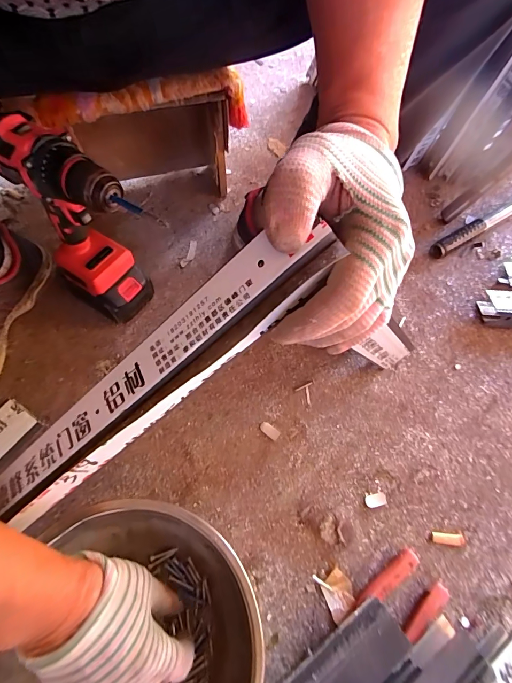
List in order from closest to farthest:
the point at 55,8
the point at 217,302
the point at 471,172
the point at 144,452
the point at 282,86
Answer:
the point at 217,302 → the point at 55,8 → the point at 144,452 → the point at 471,172 → the point at 282,86

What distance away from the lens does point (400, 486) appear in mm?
430

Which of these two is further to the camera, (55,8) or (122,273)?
(122,273)

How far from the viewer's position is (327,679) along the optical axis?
0.310 m

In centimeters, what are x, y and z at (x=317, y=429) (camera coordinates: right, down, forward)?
(7.9, 11.3, 46.1)

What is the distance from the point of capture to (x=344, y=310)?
0.655 ft

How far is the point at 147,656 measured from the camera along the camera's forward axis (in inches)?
10.68

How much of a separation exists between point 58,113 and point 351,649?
64.4 centimetres

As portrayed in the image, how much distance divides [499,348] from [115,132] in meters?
0.681

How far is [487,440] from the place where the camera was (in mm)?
461

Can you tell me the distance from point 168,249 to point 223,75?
0.834 feet

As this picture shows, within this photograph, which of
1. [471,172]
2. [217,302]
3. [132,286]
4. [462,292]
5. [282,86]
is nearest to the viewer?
[217,302]

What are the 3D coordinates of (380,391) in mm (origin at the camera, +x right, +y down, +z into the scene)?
(169, 68, 486)

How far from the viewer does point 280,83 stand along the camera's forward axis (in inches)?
32.22

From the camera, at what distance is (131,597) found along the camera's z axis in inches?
11.44

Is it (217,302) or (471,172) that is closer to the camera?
(217,302)

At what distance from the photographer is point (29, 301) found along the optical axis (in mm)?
521

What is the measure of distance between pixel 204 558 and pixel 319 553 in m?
0.126

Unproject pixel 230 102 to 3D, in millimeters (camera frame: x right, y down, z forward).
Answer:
(-35, -330, 495)

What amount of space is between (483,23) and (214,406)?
0.470 meters

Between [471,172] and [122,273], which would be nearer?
[122,273]

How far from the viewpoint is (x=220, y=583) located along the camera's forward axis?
14.36 inches

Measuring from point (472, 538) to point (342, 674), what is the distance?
8.15 inches
